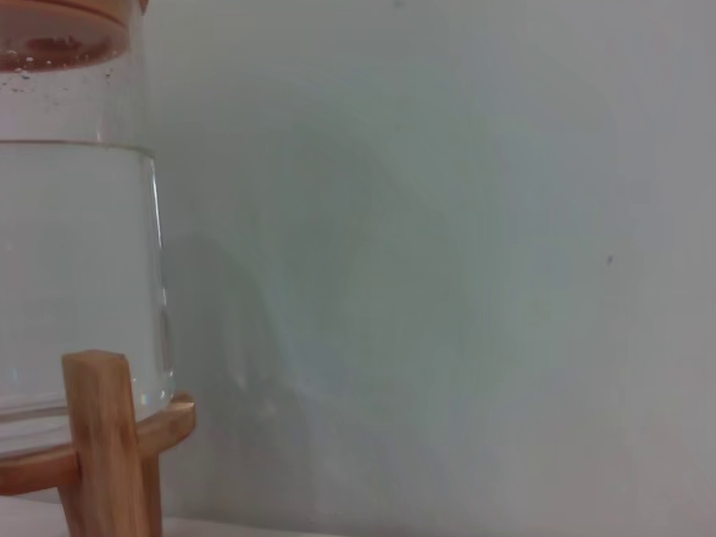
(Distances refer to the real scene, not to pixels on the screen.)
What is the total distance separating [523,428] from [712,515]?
10.3cm

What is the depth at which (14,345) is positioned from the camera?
1.052 ft

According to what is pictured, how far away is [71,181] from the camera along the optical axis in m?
0.332

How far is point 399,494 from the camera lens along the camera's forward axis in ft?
1.484

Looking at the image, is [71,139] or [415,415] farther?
[415,415]

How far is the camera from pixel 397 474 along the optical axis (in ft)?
1.482

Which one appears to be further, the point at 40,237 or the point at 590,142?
the point at 590,142

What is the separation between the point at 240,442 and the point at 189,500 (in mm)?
64

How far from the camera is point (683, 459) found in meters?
0.380

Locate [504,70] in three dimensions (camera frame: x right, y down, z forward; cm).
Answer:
(7.9, -10.7, 39.8)

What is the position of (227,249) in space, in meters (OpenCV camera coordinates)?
(-0.086, -0.012, 0.487)

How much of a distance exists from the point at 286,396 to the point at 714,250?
26.8 centimetres

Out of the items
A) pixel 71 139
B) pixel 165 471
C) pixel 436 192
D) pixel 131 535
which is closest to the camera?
pixel 131 535

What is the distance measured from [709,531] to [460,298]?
0.576ft

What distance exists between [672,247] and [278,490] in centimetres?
28.9

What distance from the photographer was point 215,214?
1.602 feet

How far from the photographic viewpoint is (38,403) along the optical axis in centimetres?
32.4

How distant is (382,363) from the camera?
448 millimetres

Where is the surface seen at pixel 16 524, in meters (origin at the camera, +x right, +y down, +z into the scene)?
(-0.246, 0.184, 0.543)

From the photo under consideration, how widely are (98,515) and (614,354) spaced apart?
0.858 ft

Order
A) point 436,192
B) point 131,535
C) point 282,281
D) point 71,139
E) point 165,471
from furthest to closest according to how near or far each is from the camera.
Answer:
point 165,471, point 282,281, point 436,192, point 71,139, point 131,535

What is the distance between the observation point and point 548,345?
0.404m

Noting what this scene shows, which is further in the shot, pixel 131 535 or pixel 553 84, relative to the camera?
pixel 553 84
